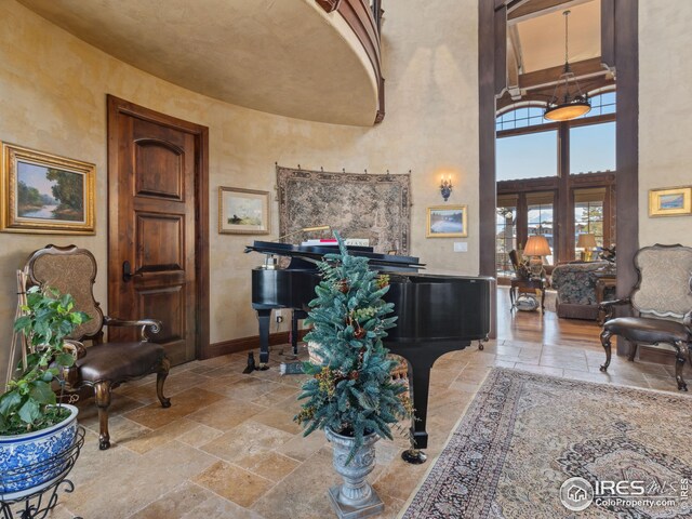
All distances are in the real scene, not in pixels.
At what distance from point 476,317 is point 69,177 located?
322cm

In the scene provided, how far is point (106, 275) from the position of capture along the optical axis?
124 inches

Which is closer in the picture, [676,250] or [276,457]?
[276,457]

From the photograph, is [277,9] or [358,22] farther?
[358,22]

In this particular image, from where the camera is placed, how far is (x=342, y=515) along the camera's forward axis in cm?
157

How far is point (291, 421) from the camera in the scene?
8.32 ft

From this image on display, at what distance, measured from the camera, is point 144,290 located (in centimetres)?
349

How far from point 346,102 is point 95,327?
342 centimetres

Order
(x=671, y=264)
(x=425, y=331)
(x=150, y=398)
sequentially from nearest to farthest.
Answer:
(x=425, y=331) < (x=150, y=398) < (x=671, y=264)

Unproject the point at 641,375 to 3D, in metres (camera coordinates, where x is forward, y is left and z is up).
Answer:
(3.41, -2.86, -1.12)

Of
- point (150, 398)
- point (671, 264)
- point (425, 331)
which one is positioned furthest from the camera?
point (671, 264)

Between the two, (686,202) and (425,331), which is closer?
(425,331)

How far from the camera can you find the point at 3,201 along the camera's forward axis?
2404 millimetres

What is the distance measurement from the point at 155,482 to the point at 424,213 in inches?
166

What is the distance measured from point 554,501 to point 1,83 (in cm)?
413

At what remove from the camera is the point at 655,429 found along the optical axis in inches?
93.1

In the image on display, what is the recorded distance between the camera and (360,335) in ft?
5.16

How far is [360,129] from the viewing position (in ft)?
16.6

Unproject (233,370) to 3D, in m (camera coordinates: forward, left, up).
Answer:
(3.65, 1.17, -1.15)

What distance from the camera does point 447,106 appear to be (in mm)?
4898

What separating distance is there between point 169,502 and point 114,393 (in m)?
1.78

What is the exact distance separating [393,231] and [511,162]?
25.4ft

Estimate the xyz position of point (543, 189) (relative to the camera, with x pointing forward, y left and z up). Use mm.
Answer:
(10336, -5783, 2044)
